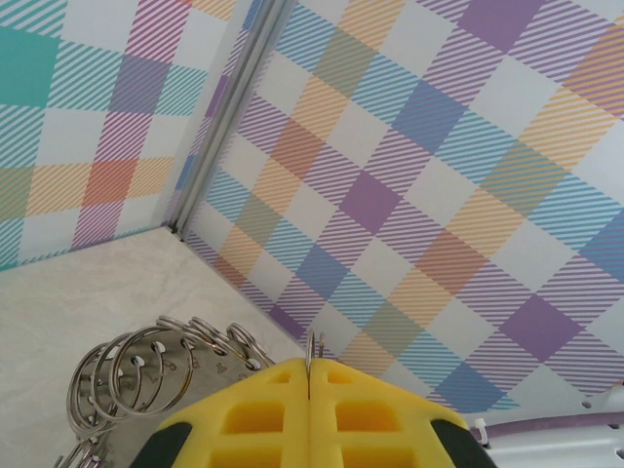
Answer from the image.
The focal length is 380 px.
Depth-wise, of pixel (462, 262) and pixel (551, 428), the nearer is pixel (551, 428).
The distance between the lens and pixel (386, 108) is 25.7 inches.
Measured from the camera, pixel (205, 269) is 31.3 inches away.
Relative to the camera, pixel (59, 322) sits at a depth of 21.2 inches.
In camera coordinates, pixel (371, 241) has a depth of 28.3 inches.
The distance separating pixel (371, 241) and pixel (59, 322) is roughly 20.4 inches.
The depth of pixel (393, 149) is 26.1 inches.
